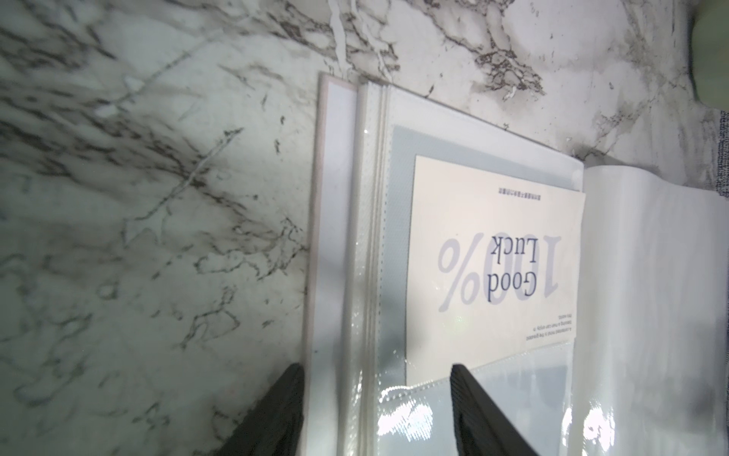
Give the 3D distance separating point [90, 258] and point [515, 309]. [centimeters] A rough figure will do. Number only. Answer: 17
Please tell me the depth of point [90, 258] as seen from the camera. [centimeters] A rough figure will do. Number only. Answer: 6
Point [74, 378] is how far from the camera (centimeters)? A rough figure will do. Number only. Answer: 6
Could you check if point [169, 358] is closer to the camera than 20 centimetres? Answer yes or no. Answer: yes
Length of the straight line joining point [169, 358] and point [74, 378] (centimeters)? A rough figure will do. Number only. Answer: 2
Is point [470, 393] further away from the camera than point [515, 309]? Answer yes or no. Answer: no
